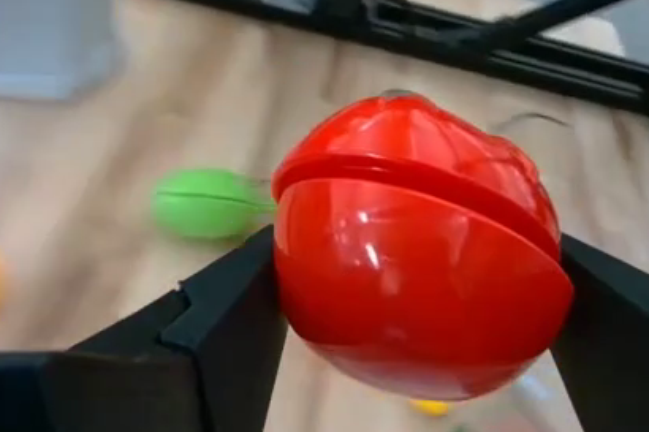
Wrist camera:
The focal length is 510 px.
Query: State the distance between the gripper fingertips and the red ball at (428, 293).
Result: 3.6 cm.
